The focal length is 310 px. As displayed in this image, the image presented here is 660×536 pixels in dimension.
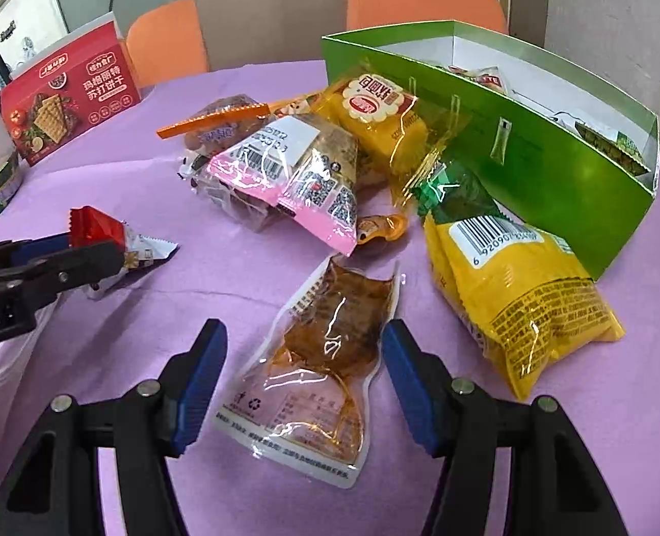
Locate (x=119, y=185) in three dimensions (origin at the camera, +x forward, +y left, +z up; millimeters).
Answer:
(228, 189, 72)

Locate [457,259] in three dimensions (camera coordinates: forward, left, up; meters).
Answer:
(0.120, -0.052, 0.003)

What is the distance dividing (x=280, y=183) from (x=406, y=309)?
8.3 centimetres

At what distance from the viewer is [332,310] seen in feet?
0.377

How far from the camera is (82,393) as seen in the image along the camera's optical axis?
4.78 inches

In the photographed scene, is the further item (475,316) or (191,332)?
(191,332)

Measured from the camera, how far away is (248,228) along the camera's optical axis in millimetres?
182

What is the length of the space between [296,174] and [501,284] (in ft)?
0.322

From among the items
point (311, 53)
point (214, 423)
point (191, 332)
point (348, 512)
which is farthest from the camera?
point (311, 53)

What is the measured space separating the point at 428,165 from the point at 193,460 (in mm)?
187

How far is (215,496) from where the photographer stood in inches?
3.84

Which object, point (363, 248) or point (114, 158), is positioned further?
point (114, 158)

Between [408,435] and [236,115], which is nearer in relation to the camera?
[408,435]

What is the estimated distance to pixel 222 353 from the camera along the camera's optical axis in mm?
109

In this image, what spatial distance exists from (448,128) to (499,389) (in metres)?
0.143

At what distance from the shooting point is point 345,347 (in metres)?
0.111

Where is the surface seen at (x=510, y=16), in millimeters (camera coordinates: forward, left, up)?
(607, -592, 753)

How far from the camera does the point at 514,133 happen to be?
0.458 feet

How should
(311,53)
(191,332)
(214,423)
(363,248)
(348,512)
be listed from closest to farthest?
(348,512)
(214,423)
(191,332)
(363,248)
(311,53)

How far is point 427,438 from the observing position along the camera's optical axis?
0.227 feet

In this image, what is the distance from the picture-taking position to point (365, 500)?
96 mm

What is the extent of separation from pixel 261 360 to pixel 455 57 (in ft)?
1.367

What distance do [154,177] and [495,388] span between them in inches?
11.01
